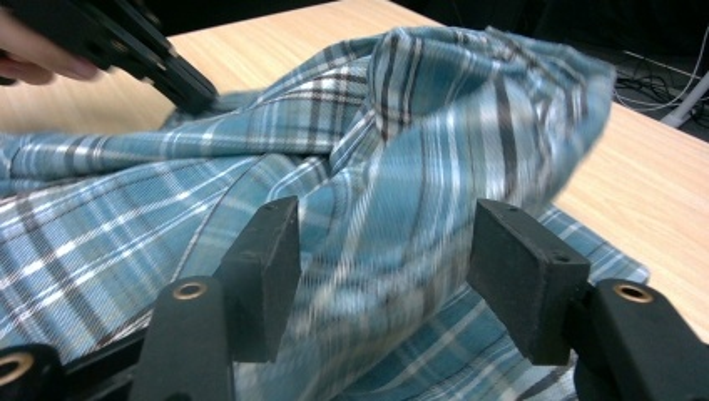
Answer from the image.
At what distance from the camera does the spot at column 671, row 121 appear? Roughly is fine.
Roughly 1.53m from the viewpoint.
Between the spot at column 664, row 286 and the spot at column 226, row 65, which is at greater depth?
The spot at column 226, row 65, by depth.
Distance between the spot at column 524, row 29 and the spot at column 509, row 22 please
Roughly is fine.
The distance is about 0.07m.
How far is the spot at column 509, row 22 from me, looking through this camera? Roughly is fine.
1.51m, roughly.
How much larger is the depth of the spot at column 524, row 29 than that of the spot at column 142, row 91? Roughly is fine.
Estimated 1.18m.
i need the depth for the spot at column 626, row 111
Roughly is fine.
0.39m.
What's the spatial distance between the spot at column 671, row 121 and the spot at column 226, row 65? Roughly is fine.
I'd say 1.88m.
From the spot at column 626, row 111, how far is the spot at column 664, row 286? Roughly is fine.
Somewhere around 0.24m.
